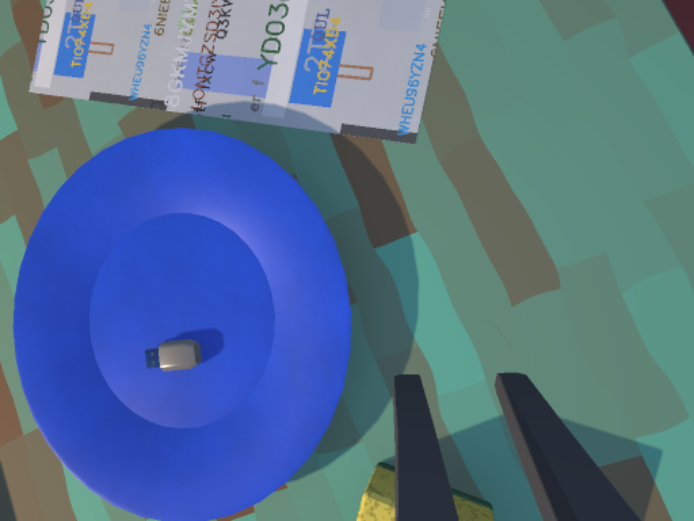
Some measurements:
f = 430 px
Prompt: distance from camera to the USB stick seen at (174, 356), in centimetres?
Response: 27

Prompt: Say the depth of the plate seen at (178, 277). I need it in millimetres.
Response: 282

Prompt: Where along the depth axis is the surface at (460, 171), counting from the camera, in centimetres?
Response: 24

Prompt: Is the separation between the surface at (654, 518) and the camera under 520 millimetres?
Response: yes

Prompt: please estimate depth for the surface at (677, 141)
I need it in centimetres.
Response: 22

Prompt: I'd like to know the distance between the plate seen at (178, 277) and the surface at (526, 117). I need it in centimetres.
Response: 23

